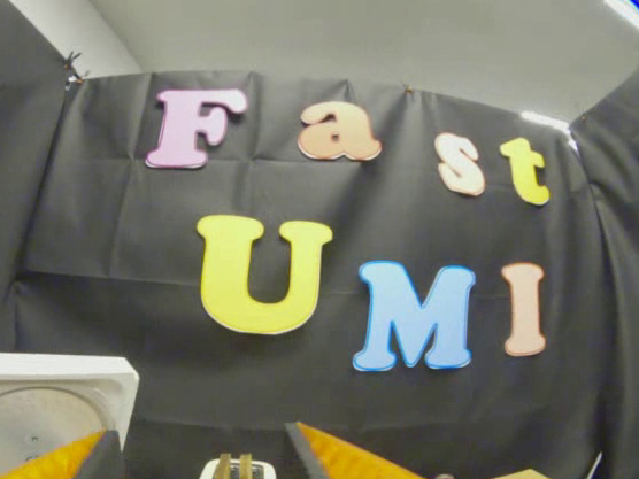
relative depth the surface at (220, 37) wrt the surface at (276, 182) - 1468 mm
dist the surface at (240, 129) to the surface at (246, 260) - 486 mm
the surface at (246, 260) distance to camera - 908 mm
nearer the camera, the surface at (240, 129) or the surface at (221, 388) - the surface at (221, 388)
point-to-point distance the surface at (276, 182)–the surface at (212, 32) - 2299 mm
